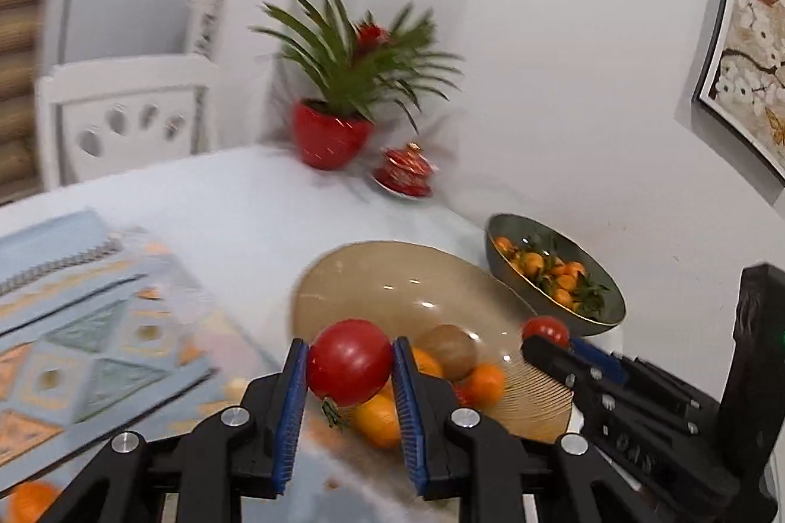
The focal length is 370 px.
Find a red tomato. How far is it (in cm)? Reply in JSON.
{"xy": [349, 359], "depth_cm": 10.8}
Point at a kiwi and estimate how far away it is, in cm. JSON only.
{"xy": [448, 343], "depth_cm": 32.5}
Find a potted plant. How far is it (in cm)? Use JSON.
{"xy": [362, 64], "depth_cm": 55.8}
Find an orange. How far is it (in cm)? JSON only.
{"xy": [375, 421], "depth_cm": 24.8}
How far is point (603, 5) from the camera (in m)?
0.392
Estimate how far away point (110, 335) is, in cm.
25.6
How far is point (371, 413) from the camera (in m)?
0.251
